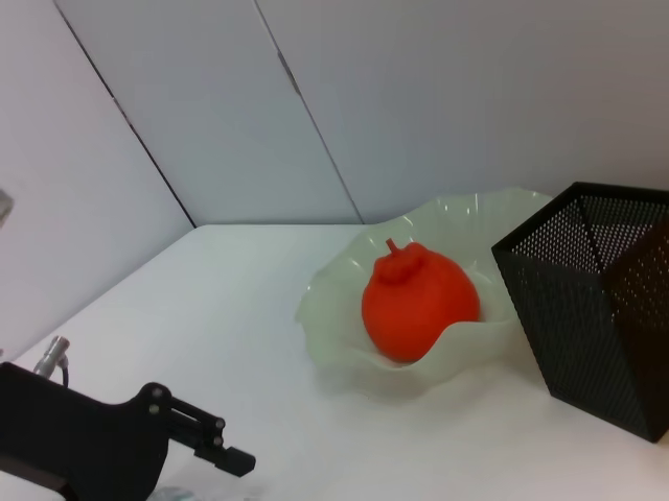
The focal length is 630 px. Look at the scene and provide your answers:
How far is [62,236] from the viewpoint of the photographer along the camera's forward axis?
91.2 cm

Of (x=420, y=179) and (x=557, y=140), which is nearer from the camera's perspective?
(x=557, y=140)

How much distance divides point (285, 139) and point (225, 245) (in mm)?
209

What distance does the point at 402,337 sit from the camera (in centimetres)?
45.4

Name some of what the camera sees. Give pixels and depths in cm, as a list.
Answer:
- orange [421, 302]: 45.2 cm

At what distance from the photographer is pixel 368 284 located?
487mm

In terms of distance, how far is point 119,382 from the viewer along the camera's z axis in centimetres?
66.3

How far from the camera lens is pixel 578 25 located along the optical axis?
1.536ft

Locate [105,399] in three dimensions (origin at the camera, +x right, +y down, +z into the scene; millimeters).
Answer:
(-239, 149, 644)

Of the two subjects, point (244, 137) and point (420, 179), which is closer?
point (420, 179)

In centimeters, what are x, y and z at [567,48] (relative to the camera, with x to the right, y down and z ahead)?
(17.1, -15.4, 48.3)

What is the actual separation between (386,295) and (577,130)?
21.3 centimetres

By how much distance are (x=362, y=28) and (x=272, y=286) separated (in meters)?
0.289

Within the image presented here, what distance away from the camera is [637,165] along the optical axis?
513mm

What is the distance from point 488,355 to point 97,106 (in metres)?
0.746

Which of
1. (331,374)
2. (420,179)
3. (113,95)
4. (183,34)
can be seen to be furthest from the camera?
(113,95)

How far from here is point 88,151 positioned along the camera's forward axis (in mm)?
933

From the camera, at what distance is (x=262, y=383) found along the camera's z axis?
541 millimetres
